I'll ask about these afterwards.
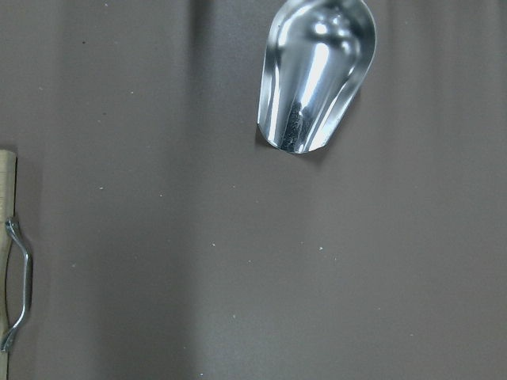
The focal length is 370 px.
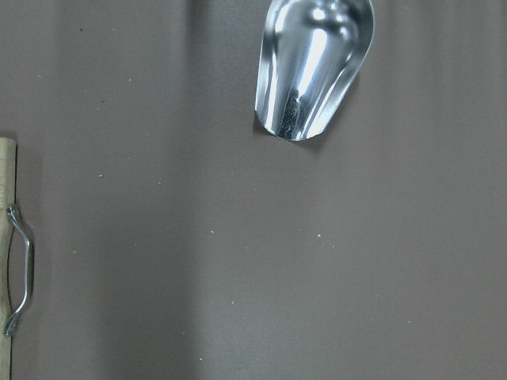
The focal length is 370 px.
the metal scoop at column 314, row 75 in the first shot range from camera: 0.344 m.
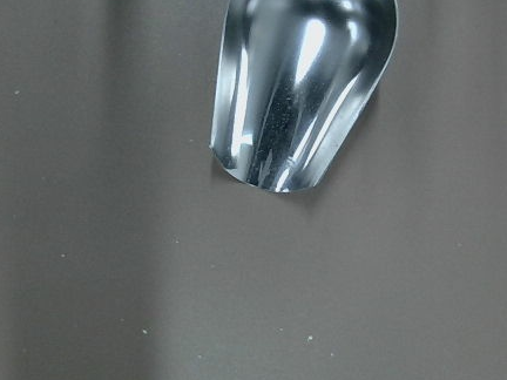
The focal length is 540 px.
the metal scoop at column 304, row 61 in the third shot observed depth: 0.323 m.
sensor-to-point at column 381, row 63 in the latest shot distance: 0.315 m.
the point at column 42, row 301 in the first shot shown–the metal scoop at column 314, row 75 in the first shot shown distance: 0.328 m.
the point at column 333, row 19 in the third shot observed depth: 0.321 m.
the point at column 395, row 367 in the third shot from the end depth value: 0.352 m.
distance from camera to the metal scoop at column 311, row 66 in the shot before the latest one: 0.342 m.
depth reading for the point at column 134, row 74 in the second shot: 0.356 m.
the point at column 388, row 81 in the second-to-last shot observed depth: 0.368 m.
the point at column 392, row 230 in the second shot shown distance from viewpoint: 0.362 m.
